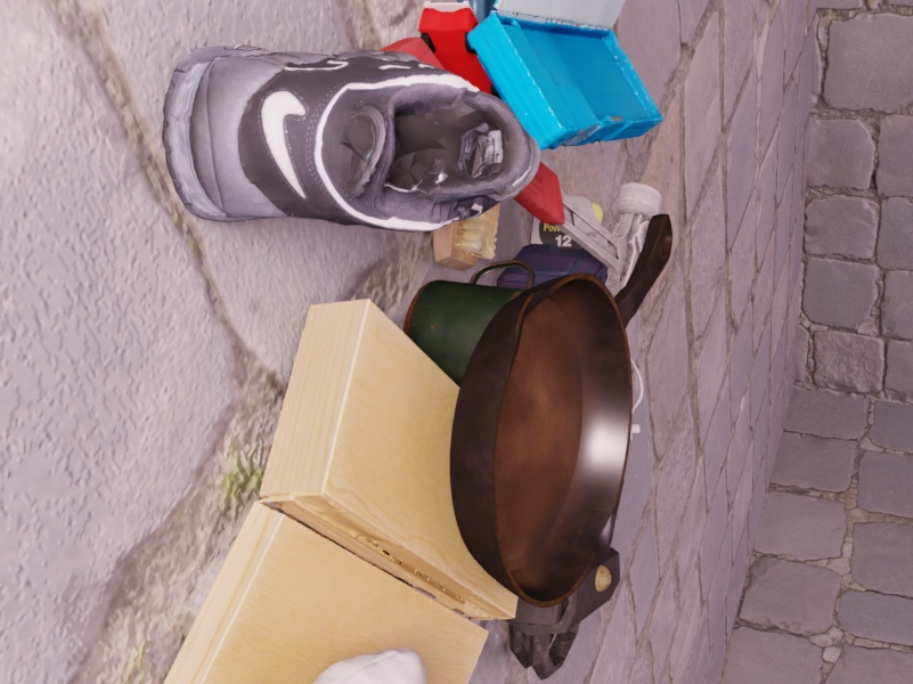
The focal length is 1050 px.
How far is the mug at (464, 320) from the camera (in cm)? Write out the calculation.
Edges: (521, 260), (440, 368)
Physical size ≈ 9.8 cm
Size in pixels = √((521 − 440)² + (368 − 260)²) = 135 px
Depth = focal length × physical size ÷ size in pixels = 1050 × 9.8 ÷ 135 = 76.2 cm
